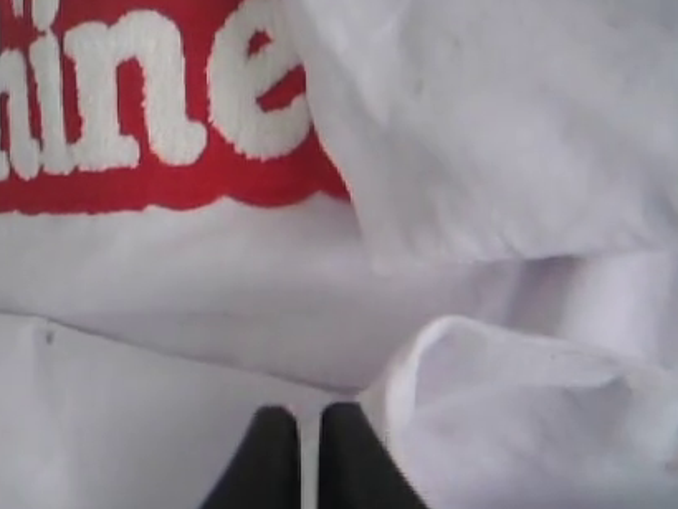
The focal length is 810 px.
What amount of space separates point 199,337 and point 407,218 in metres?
0.09

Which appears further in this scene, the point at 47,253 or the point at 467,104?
the point at 47,253

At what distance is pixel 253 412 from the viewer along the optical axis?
0.23 m

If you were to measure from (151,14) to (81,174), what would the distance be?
5.8 cm

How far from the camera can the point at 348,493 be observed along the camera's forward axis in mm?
90

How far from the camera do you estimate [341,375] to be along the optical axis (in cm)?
21.8

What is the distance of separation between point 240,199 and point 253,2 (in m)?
0.05

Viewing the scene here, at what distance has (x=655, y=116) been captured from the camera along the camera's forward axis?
0.15 metres

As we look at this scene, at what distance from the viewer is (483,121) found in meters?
0.17

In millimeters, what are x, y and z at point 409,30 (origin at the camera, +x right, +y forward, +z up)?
(15, 178, 49)

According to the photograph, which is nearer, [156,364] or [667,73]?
[667,73]

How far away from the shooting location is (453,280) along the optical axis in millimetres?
197

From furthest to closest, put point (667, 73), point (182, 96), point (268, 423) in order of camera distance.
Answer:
1. point (182, 96)
2. point (667, 73)
3. point (268, 423)

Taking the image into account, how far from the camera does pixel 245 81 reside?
22.3 cm

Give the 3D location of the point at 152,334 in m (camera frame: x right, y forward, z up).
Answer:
(-0.059, 0.257, -0.026)

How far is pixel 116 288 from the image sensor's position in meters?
0.26

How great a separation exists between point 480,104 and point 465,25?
1.8 centimetres

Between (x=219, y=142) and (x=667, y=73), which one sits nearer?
(x=667, y=73)

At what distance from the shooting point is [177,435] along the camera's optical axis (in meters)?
0.24

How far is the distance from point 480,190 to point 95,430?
6.03 inches

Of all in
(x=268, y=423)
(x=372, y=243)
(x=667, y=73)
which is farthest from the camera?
(x=372, y=243)

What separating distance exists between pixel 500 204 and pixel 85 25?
6.08 inches

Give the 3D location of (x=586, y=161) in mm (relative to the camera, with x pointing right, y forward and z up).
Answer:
(47, 159, 18)
